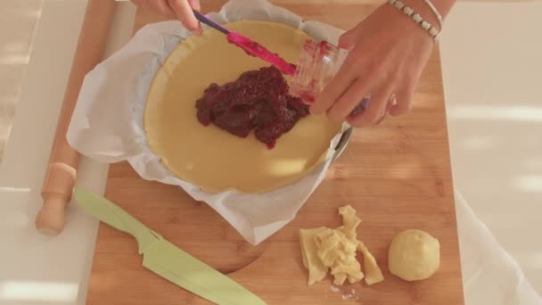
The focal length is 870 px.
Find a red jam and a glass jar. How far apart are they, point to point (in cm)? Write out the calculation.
Red jam: at (252, 106), depth ≈ 109.2 cm
Glass jar: at (316, 69), depth ≈ 98.5 cm
Offset across the image ≈ 8.2 cm
Depth offset = 109.2 - 98.5 = 10.7 cm
Total distance = √(offset across the image² + depth offset²) = √(8.2² + 10.7²) = 13.5 cm
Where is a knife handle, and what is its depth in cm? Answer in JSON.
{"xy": [115, 217], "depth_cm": 105.0}
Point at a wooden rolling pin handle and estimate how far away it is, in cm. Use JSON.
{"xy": [56, 199], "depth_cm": 106.7}
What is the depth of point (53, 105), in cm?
116.3
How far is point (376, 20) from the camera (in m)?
0.909
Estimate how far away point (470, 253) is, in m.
1.077
